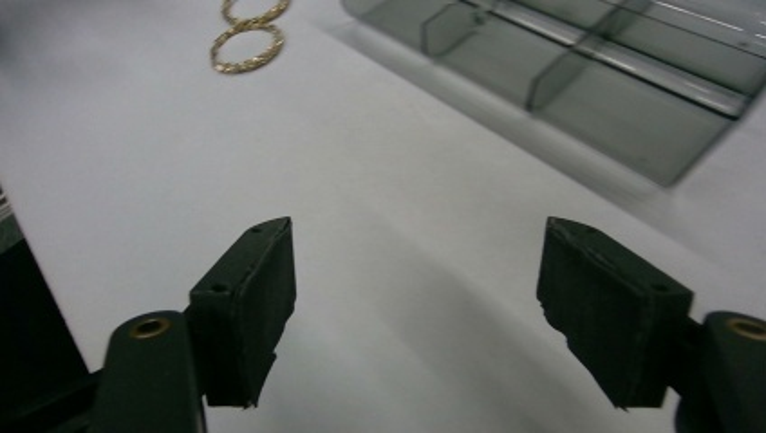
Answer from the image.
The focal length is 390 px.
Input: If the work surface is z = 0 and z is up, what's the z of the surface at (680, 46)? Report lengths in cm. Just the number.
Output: 0.0
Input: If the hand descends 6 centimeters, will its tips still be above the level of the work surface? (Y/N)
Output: N.
